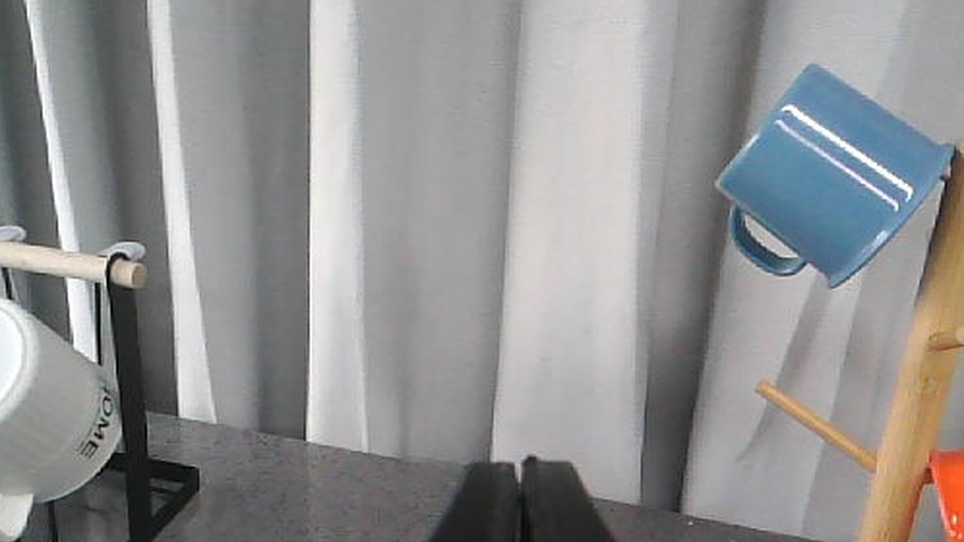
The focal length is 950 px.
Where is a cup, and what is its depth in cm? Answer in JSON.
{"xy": [833, 173], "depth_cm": 37.2}
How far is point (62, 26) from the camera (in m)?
0.62
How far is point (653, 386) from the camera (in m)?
0.64
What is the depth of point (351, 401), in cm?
66.6
